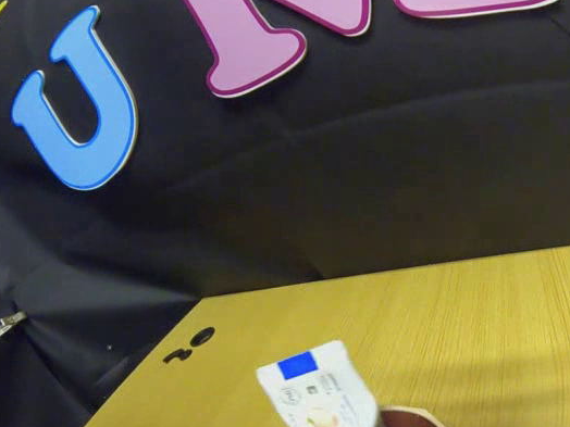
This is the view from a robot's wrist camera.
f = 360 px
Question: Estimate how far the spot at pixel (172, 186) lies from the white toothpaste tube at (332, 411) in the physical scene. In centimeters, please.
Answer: 43.7

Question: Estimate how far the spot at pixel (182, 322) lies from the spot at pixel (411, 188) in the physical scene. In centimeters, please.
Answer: 57.1

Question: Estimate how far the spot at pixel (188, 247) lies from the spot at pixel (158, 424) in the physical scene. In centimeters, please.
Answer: 32.1

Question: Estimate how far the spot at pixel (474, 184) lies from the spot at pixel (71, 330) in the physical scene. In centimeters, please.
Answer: 97.5

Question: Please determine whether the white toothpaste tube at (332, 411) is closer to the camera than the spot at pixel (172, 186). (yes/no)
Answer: Yes

